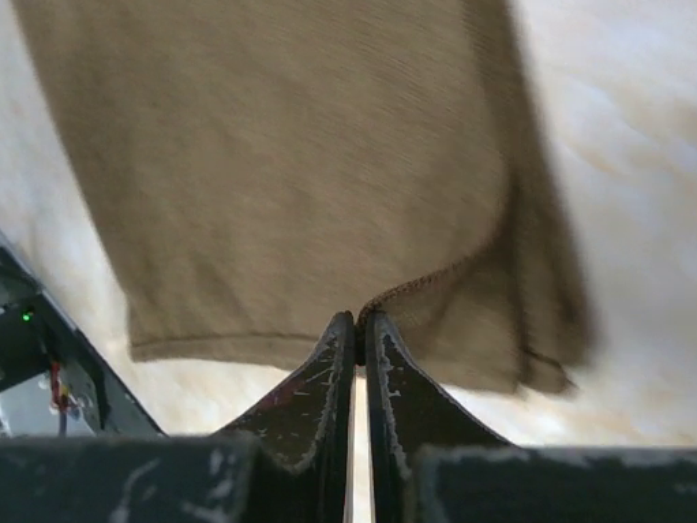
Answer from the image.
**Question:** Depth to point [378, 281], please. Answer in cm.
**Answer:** Approx. 19.1 cm.

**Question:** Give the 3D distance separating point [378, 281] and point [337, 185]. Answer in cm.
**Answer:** Approx. 3.4 cm.

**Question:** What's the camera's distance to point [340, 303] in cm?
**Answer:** Approx. 20.9 cm.

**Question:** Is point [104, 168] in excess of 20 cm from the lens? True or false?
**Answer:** True.

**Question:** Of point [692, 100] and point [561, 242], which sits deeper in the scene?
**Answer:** Point [561, 242].

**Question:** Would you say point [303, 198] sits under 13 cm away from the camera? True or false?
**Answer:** False.

